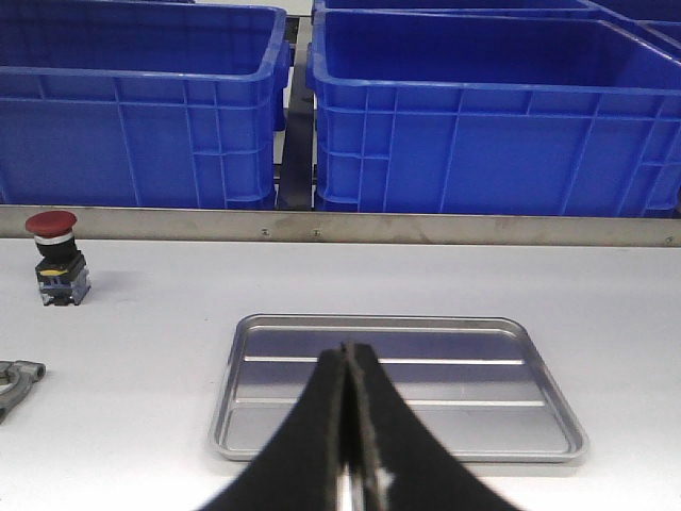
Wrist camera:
- The gripper tips — how far from the grey metal tray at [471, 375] in m? Tell me briefly.
- The gap is 0.305 m.
